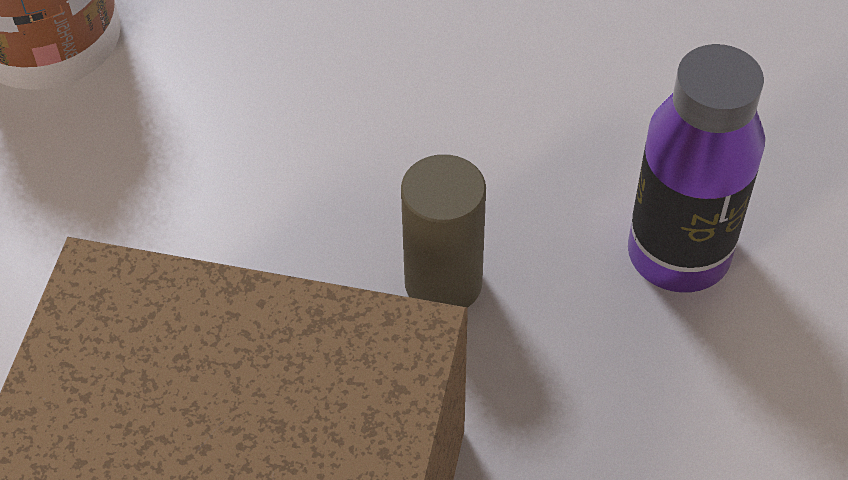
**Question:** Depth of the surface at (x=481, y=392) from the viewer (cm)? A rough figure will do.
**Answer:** I'd estimate 56 centimeters.

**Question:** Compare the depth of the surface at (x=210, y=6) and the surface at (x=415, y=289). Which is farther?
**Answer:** That's the surface at (x=210, y=6).

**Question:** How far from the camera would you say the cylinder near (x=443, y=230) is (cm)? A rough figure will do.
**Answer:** Close to 54 centimeters.

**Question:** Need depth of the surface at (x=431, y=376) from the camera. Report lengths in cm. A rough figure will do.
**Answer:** 47 centimeters from the camera.

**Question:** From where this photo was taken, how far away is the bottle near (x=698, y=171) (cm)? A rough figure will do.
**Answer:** Close to 53 centimeters.

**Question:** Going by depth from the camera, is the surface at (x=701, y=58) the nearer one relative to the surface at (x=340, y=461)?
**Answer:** No.

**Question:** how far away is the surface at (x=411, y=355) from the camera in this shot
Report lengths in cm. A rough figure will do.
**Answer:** Somewhere near 47 centimeters.

